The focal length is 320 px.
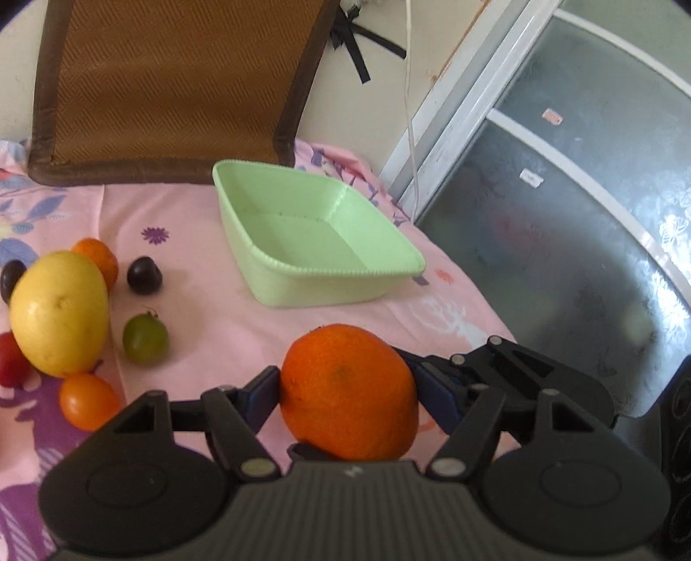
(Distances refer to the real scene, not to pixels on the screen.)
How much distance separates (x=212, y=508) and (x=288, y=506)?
14mm

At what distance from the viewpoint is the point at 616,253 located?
0.36 metres

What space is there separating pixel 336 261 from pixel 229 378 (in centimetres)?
17.7

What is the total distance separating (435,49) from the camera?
457mm

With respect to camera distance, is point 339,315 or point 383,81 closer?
point 339,315

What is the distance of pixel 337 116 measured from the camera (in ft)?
1.60

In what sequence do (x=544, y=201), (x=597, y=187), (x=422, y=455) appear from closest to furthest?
(x=422, y=455) < (x=597, y=187) < (x=544, y=201)

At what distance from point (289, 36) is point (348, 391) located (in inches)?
17.10

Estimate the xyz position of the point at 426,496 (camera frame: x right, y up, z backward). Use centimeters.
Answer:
(1.3, -3.7, -5.0)

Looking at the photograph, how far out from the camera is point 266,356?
0.668 feet

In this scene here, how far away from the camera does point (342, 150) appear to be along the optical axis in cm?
51.4

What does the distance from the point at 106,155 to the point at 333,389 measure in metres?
0.39

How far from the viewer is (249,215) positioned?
318mm

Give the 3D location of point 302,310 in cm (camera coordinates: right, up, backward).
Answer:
(-4.0, -1.1, -25.0)

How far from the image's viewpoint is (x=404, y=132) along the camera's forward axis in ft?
1.95

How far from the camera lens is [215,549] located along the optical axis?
3.5cm

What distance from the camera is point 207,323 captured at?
19.9 centimetres

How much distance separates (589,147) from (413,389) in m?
0.50

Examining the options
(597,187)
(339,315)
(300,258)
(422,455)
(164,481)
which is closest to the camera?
(164,481)

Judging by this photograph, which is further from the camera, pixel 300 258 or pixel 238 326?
pixel 300 258

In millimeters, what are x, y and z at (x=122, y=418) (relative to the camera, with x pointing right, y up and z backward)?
(-65, -34, -68)

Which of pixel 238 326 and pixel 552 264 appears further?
pixel 552 264

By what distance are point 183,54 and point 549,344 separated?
677 mm
